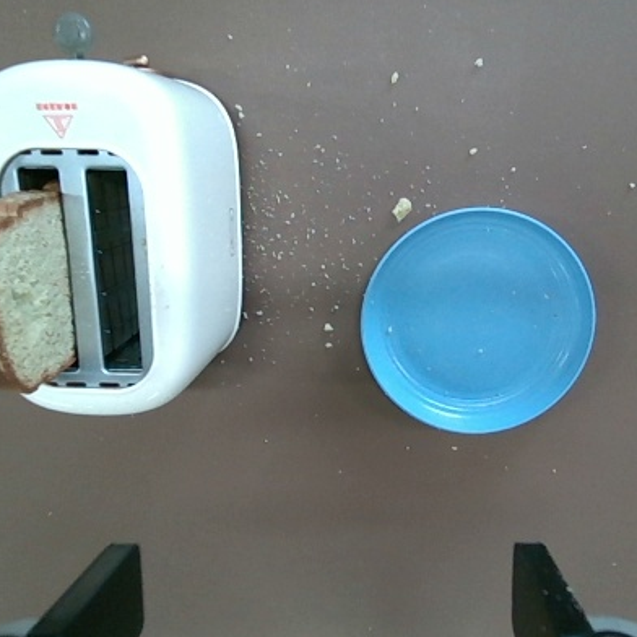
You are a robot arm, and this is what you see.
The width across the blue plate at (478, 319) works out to 195 mm.
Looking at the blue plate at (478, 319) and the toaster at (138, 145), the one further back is the blue plate.
